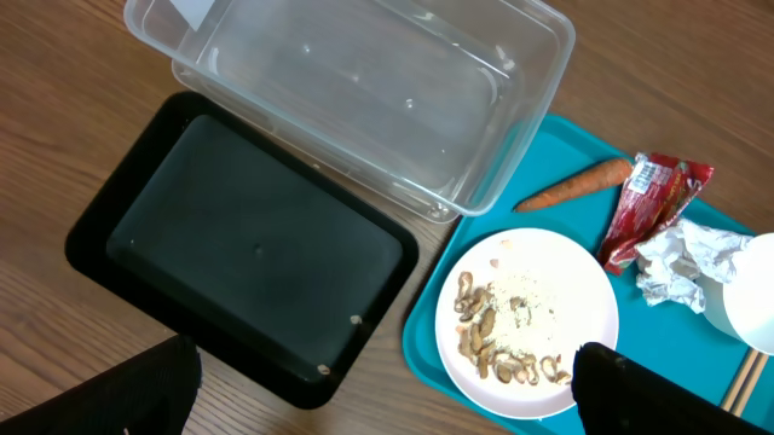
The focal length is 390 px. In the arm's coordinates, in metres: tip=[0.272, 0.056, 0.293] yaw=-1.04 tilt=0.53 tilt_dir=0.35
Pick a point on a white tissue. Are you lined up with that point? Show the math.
White tissue: pixel (692, 249)
Going straight down, the gripper lands at: (353, 271)
Gap right in the picture ~ 0.319 m
Gap up in the picture ~ 0.026 m
Picture right, in the arm's axes = (cos(yaw), sin(yaw)) = (cos(-1.04), sin(-1.04)) = (0.506, -0.862)
Picture up, in the arm's axes = (-sin(yaw), cos(yaw)) = (0.862, 0.506)
Move = gap right * picture right + gap up * picture up = 0.319 * (0.506, -0.862) + 0.026 * (0.862, 0.506) = (0.184, -0.262) m
Goal = tip + move = (0.272, 0.056) + (0.184, -0.262) = (0.456, -0.206) m
Distance to move = sqrt(0.184**2 + (-0.262)**2) = 0.320 m
Lined up (within 0.02 m)? 0.320 >= 0.02, so no
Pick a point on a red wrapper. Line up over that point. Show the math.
Red wrapper: pixel (668, 180)
Going straight down, the gripper lands at: (353, 271)
Gap right in the picture ~ 0.316 m
Gap up in the picture ~ 0.095 m
Picture right, in the arm's axes = (cos(yaw), sin(yaw)) = (cos(-1.04), sin(-1.04)) = (0.506, -0.862)
Picture up, in the arm's axes = (-sin(yaw), cos(yaw)) = (0.862, 0.506)
Move = gap right * picture right + gap up * picture up = 0.316 * (0.506, -0.862) + 0.095 * (0.862, 0.506) = (0.242, -0.224) m
Goal = tip + move = (0.272, 0.056) + (0.242, -0.224) = (0.514, -0.168) m
Distance to move = sqrt(0.242**2 + (-0.224)**2) = 0.330 m
Lined up before moving (within 0.02 m)? 0.330 >= 0.02, so no
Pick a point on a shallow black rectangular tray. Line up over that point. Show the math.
Shallow black rectangular tray: pixel (219, 235)
Going straight down, the gripper lands at: (353, 271)
Gap right in the picture ~ -0.130 m
Gap up in the picture ~ 0.035 m
Picture right, in the arm's axes = (cos(yaw), sin(yaw)) = (cos(-1.04), sin(-1.04)) = (0.506, -0.862)
Picture up, in the arm's axes = (-sin(yaw), cos(yaw)) = (0.862, 0.506)
Move = gap right * picture right + gap up * picture up = -0.130 * (0.506, -0.862) + 0.035 * (0.862, 0.506) = (-0.036, 0.130) m
Goal = tip + move = (0.272, 0.056) + (-0.036, 0.130) = (0.236, 0.186) m
Distance to move = sqrt((-0.036)**2 + 0.130**2) = 0.135 m
Lined up before moving (within 0.02 m)? 0.135 >= 0.02, so no
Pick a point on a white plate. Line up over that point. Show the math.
White plate: pixel (549, 255)
Going straight down, the gripper lands at: (353, 271)
Gap right in the picture ~ 0.197 m
Gap up in the picture ~ 0.018 m
Picture right, in the arm's axes = (cos(yaw), sin(yaw)) = (cos(-1.04), sin(-1.04)) = (0.506, -0.862)
Picture up, in the arm's axes = (-sin(yaw), cos(yaw)) = (0.862, 0.506)
Move = gap right * picture right + gap up * picture up = 0.197 * (0.506, -0.862) + 0.018 * (0.862, 0.506) = (0.115, -0.161) m
Goal = tip + move = (0.272, 0.056) + (0.115, -0.161) = (0.387, -0.105) m
Distance to move = sqrt(0.115**2 + (-0.161)**2) = 0.198 m
Lined up before moving (within 0.02 m)? 0.198 >= 0.02, so no
